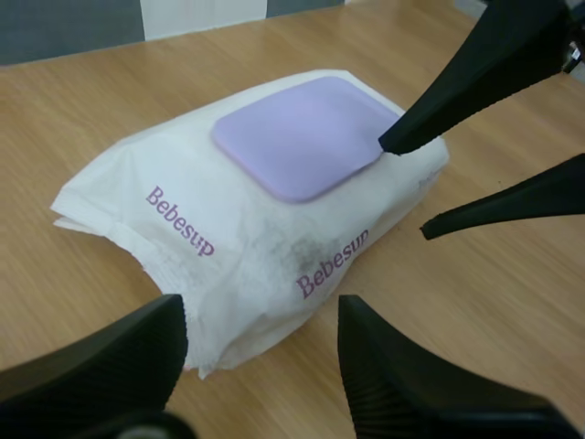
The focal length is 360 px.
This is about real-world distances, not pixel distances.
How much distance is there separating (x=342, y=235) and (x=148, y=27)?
11.59 inches

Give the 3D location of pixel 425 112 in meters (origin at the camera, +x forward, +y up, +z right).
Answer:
(0.133, 0.040, 0.047)

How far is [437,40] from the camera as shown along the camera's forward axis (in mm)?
518

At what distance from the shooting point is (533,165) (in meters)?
0.374

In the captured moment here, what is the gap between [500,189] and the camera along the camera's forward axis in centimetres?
33.5

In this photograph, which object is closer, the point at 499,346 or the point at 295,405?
the point at 295,405

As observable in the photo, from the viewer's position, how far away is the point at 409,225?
276mm

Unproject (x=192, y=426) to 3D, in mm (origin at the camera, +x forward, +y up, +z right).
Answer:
(164, -97, -50)

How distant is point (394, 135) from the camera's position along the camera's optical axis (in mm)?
144

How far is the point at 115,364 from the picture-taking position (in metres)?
0.078

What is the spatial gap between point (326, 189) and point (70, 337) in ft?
0.477

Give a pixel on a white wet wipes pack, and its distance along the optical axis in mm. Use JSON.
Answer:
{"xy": [239, 229], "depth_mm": 155}

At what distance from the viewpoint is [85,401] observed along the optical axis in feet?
0.224

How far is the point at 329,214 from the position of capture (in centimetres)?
16.9

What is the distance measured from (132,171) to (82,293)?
73 millimetres

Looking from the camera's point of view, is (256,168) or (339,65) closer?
(256,168)

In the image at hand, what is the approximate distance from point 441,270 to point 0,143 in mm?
311

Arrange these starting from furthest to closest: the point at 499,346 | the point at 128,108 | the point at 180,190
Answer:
the point at 128,108 → the point at 499,346 → the point at 180,190
